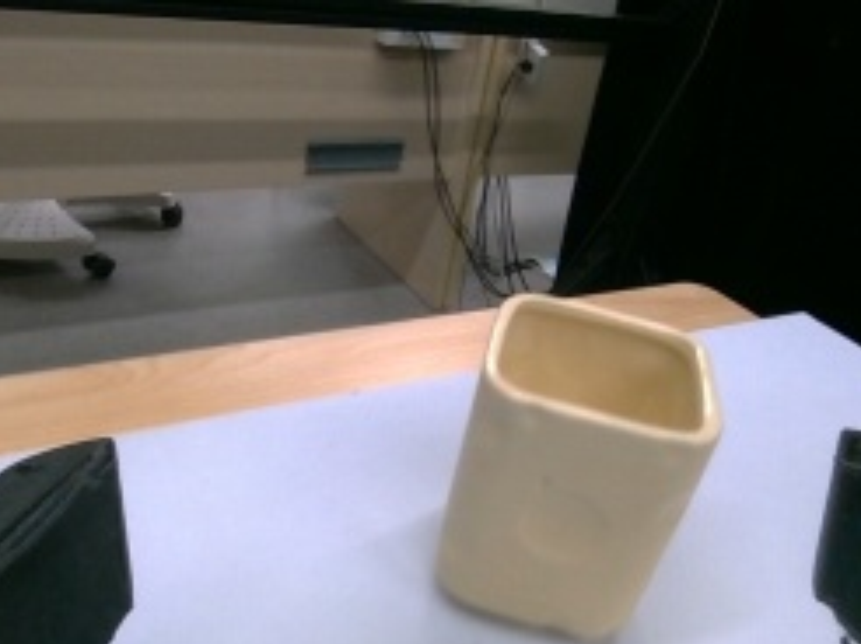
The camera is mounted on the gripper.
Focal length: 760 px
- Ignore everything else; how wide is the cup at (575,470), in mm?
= 81
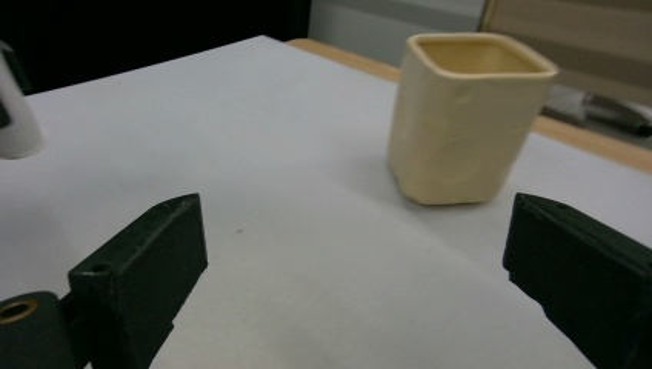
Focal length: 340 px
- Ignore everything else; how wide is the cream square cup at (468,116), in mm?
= 94
